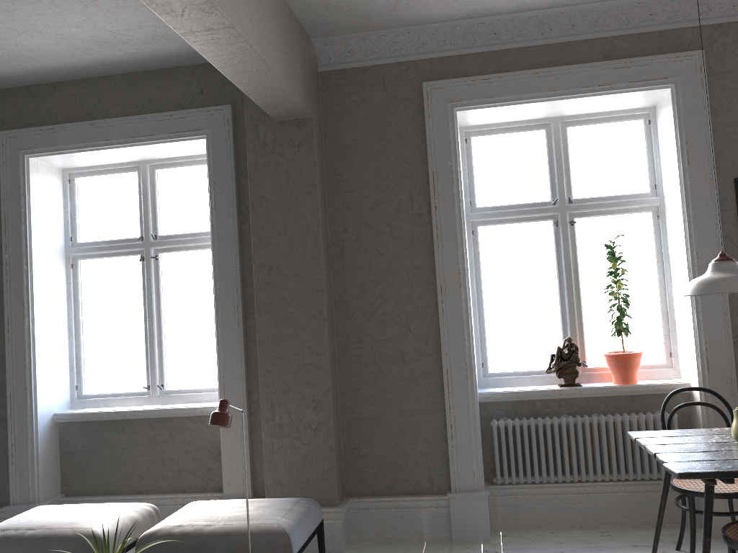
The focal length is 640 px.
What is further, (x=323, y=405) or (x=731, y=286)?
(x=323, y=405)

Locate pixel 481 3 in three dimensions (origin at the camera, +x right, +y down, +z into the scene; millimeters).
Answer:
(516, -1655, 3863)

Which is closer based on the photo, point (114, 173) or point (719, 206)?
point (719, 206)

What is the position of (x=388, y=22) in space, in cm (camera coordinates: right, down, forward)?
(-5, -161, 404)

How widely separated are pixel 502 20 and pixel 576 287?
1.84 meters

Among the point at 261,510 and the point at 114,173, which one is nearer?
the point at 261,510

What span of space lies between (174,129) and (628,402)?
3581 millimetres

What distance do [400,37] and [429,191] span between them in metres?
1.03

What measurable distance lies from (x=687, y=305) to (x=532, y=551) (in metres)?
1.79

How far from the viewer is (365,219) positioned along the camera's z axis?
4.25 m

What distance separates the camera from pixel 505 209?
452cm

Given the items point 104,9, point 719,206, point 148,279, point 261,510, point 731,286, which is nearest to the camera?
point 731,286

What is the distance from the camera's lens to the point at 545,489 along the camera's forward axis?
4.17 m

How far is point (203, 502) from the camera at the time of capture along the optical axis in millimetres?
3595

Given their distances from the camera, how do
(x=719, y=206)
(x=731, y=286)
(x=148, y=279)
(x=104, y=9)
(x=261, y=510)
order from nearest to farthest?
(x=731, y=286) → (x=261, y=510) → (x=104, y=9) → (x=719, y=206) → (x=148, y=279)

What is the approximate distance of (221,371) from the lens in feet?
14.1

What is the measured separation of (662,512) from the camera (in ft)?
11.0

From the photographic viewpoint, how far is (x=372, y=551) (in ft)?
13.0

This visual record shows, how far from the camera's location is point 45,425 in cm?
457

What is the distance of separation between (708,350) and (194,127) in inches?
144

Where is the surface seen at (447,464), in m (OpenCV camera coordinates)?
(0.33, 1.20, 4.09)

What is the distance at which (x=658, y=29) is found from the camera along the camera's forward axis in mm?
4042

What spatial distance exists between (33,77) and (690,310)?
4711 millimetres
